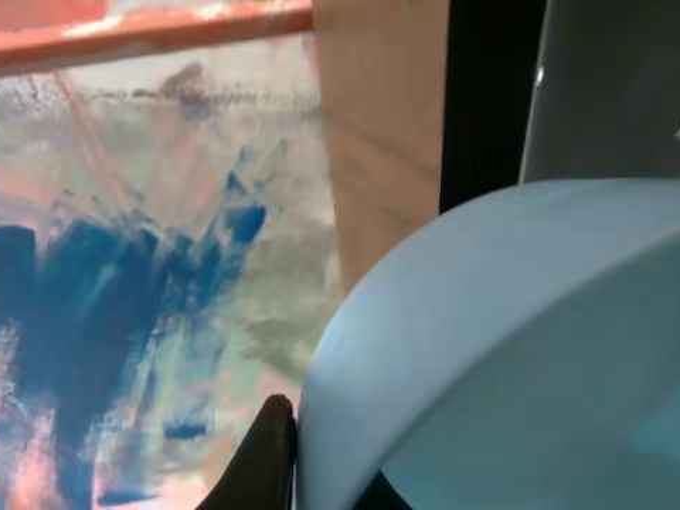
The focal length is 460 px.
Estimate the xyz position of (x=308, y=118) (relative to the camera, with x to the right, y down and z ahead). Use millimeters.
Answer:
(-39, -162, 544)

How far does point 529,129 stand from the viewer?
0.225 m

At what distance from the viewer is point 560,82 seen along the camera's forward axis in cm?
20.1

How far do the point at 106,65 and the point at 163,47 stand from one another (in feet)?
0.199

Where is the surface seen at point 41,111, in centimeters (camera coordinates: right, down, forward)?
(-30.6, -14.8, 44.5)

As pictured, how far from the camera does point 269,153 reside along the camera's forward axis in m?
0.546

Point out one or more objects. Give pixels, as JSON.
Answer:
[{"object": "light blue cup", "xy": [526, 353]}]

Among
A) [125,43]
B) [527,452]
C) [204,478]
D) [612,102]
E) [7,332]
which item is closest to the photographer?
[527,452]

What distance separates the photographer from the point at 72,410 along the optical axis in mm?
600

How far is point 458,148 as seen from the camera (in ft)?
0.742

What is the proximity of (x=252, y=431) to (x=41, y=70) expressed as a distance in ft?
1.647

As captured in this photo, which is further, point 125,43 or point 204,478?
point 204,478

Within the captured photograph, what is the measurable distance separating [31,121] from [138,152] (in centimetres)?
10.7

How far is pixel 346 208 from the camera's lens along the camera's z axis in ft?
1.757

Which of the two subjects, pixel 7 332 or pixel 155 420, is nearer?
pixel 7 332

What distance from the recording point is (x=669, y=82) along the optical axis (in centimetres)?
16.0

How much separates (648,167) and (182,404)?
2.112 feet

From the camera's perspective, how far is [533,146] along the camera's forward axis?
224 millimetres
